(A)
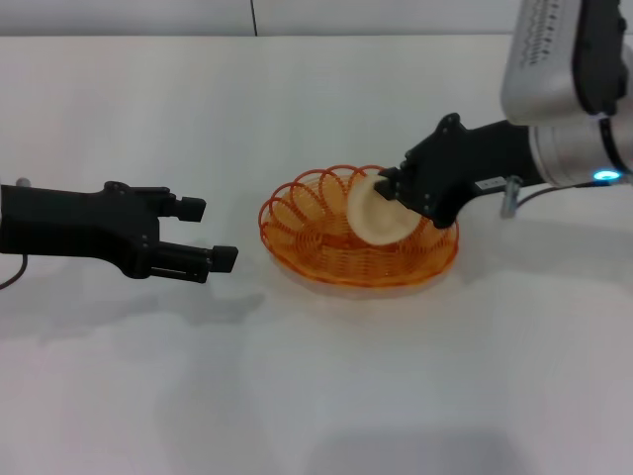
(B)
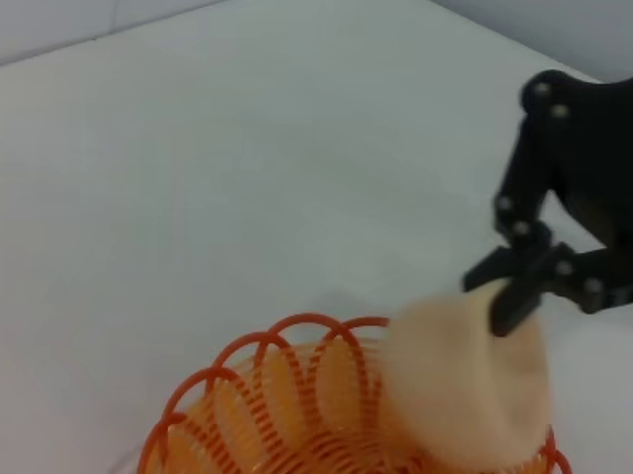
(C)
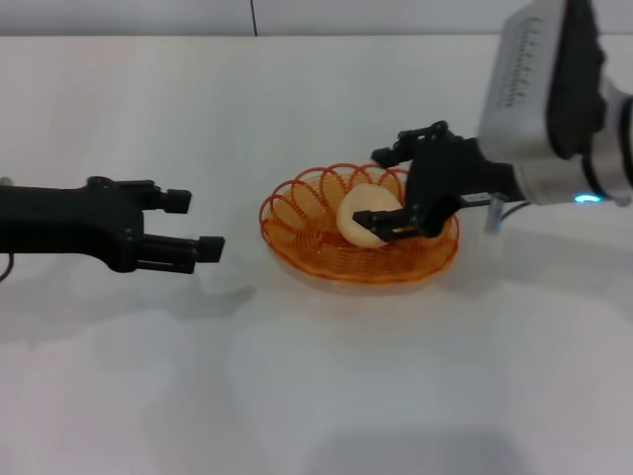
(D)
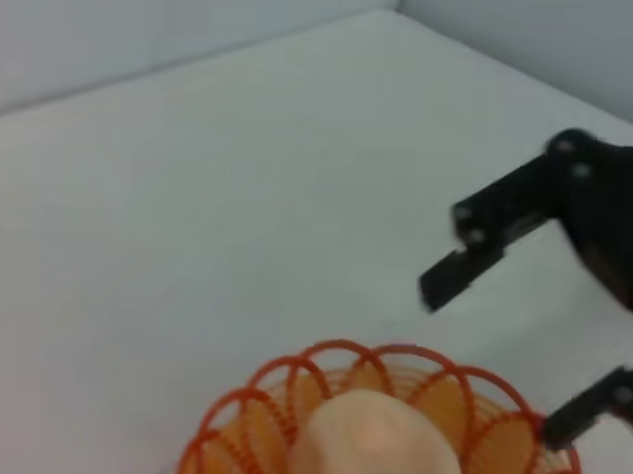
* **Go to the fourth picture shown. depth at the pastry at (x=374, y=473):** 34 centimetres
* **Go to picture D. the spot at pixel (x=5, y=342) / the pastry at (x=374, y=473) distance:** 17 centimetres
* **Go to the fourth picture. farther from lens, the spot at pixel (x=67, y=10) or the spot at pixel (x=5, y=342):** The spot at pixel (x=67, y=10)
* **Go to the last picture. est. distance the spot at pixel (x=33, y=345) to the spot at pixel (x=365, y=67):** 47 centimetres
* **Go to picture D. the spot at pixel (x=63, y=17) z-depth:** 56 centimetres
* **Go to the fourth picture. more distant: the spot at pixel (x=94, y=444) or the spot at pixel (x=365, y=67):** The spot at pixel (x=365, y=67)
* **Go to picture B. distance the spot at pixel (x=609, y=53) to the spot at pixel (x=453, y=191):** 35 centimetres
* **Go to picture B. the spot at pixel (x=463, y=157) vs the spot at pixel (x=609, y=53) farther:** The spot at pixel (x=609, y=53)
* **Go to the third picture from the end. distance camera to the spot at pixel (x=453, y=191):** 62 centimetres
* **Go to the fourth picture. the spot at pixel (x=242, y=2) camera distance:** 72 centimetres
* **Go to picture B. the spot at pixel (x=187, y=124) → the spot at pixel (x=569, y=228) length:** 25 centimetres
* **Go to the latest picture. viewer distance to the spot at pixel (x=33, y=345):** 41 centimetres
